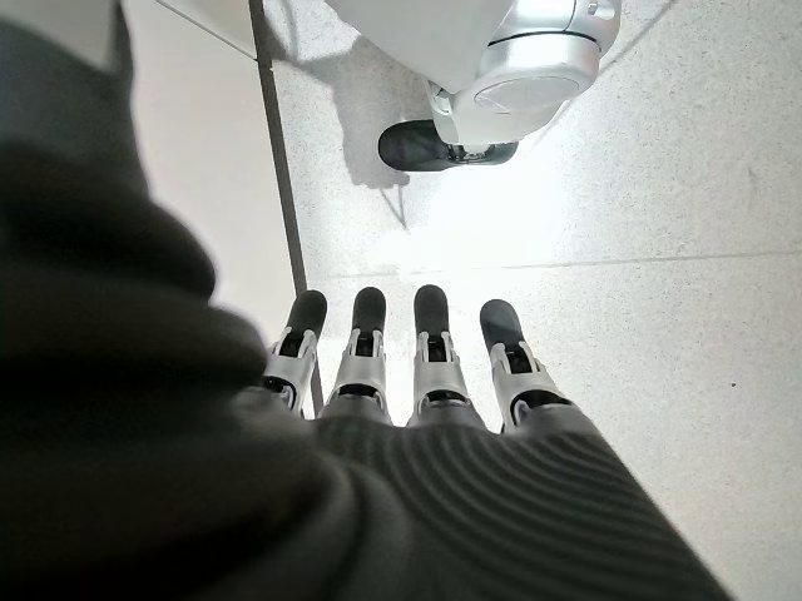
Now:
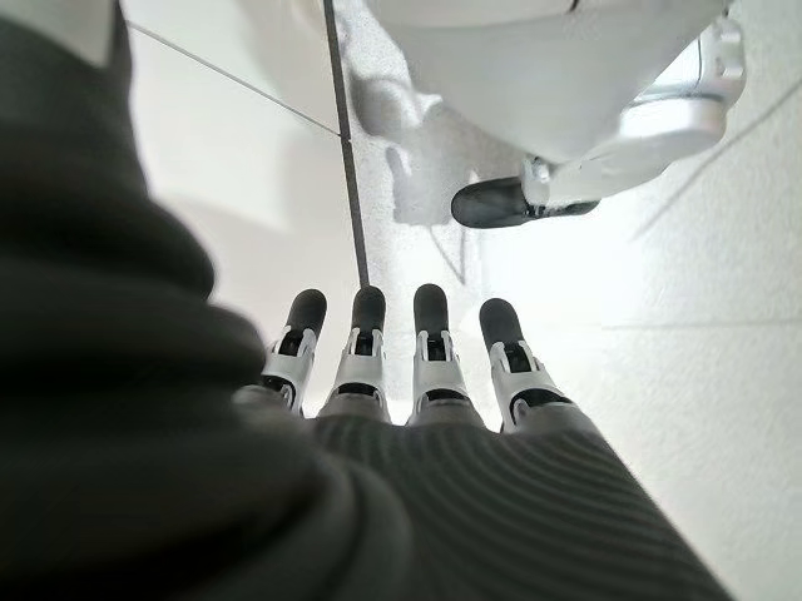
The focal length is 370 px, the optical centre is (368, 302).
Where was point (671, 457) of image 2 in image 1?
[565, 380]
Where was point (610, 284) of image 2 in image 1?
[522, 227]
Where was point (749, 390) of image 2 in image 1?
[631, 320]
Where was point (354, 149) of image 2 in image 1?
[276, 80]
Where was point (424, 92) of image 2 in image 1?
[348, 19]
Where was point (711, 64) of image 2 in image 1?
[584, 3]
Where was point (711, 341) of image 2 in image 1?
[602, 278]
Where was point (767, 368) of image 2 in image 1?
[647, 301]
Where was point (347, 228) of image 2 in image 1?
[269, 166]
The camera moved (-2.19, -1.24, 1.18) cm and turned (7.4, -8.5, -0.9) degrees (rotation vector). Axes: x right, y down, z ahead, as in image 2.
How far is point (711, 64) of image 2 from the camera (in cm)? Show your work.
Same point in image 1: (584, 3)
Lens distortion: small
Without the rotation = (584, 3) rotated by (-7.4, 8.5, 0.9) degrees = (644, 54)
Shift in x = 644 - 711 = -67 px
Pixels from centre = 644 - 368 = 276 px
Depth = (focal length · move right - pixels from centre · move ahead) / shift = (370 · (-2.19) - 276 · 1.18) / (-67) = (-810.3 - 325.68) / (-67) = -1135.98 / (-67) = 17.0 cm
